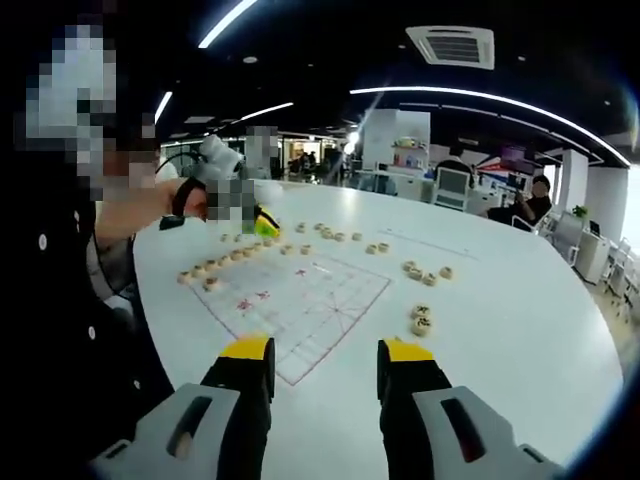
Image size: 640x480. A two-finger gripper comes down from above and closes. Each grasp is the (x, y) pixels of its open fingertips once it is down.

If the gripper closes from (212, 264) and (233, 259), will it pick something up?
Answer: No

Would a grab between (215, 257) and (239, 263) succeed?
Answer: Yes

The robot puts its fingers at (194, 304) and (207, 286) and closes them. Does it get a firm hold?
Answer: No

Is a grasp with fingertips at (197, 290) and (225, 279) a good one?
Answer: Yes

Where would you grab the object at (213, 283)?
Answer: [[199, 289], [224, 282]]

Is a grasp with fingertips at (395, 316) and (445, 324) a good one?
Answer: Yes

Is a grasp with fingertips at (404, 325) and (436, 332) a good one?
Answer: Yes

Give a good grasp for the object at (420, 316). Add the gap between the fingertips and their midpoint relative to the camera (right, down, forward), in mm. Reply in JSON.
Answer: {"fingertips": [[404, 318], [436, 323]], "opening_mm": 47, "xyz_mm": [125, 107, 246]}

